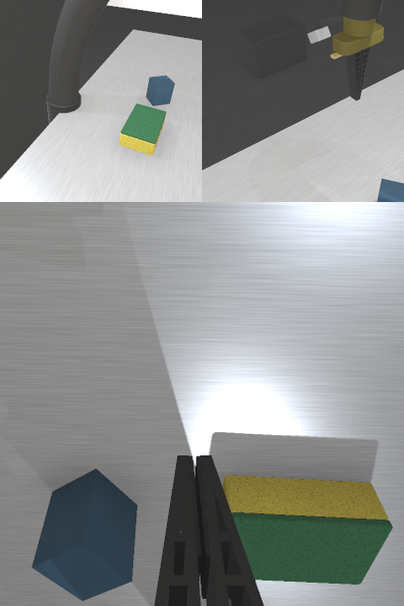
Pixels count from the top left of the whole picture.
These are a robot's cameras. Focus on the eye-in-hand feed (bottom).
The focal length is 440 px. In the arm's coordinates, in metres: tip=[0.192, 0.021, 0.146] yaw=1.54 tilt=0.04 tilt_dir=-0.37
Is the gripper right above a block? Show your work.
Block: pixel (88, 537)
Spot straight below the gripper: (181, 288)
Error right in the picture ≈ -0.058 m
Error up in the picture ≈ -0.147 m
Picture right, in the arm's axes = (cos(yaw), sin(yaw)) = (cos(1.54), sin(1.54)) = (0.031, 1.000)
Picture up, in the arm's axes = (-sin(yaw), cos(yaw)) = (-1.000, 0.031)
Move = error right × picture right + error up × picture up = -0.058 × (0.031, 1.000) + (-0.147) × (-1.000, 0.031) = (0.145, -0.063) m
New position = tip + move = (0.192, 0.021) + (0.145, -0.063) = (0.337, -0.042) m
Distance to move = √(0.145² + (-0.063)²) = 0.158 m
Lined up (within 0.02 m)? 0.158 ≥ 0.02, so no
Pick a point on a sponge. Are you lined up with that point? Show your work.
Sponge: pixel (307, 528)
Spot straight below the gripper: (181, 288)
Error right in the picture ≈ 0.089 m
Error up in the picture ≈ -0.157 m
Picture right, in the arm's axes = (cos(yaw), sin(yaw)) = (cos(1.54), sin(1.54)) = (0.031, 1.000)
Picture up, in the arm's axes = (-sin(yaw), cos(yaw)) = (-1.000, 0.031)
Move = error right × picture right + error up × picture up = 0.089 × (0.031, 1.000) + (-0.157) × (-1.000, 0.031) = (0.160, 0.084) m
New position = tip + move = (0.192, 0.021) + (0.160, 0.084) = (0.352, 0.105) m
Distance to move = √(0.160² + 0.084²) = 0.181 m
Lined up (within 0.02 m)? 0.181 ≥ 0.02, so no
